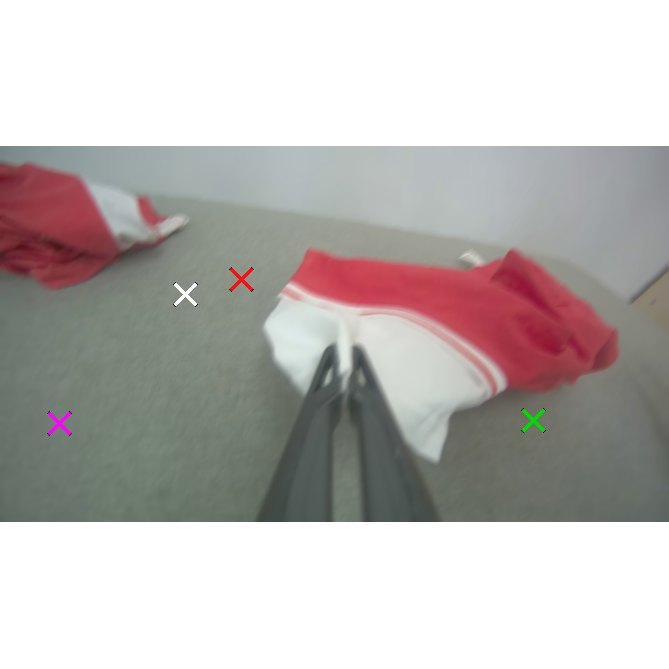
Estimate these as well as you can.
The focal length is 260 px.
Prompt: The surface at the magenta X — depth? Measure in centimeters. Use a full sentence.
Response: The surface at the magenta X appears at a camera distance of 12.4 centimetres.

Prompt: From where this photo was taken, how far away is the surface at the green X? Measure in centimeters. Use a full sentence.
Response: From where the picture was taken, the surface at the green X is about 19.7 centimetres away.

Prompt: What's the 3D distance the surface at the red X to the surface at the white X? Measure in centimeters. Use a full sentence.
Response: The surface at the white X lies at a distance from the surface at the red X of about 4.7 centimetres.

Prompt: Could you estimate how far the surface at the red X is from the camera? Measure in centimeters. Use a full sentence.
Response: The estimated depth of the surface at the red X from the camera is 22.3 centimetres.

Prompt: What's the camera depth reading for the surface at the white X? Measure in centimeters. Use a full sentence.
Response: The distance from the camera to the surface at the white X comes out to 19.8 centimetres.

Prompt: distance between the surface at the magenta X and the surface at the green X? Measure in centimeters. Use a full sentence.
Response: distance from the surface at the magenta X to the surface at the green X is roughly 31.5 centimetres

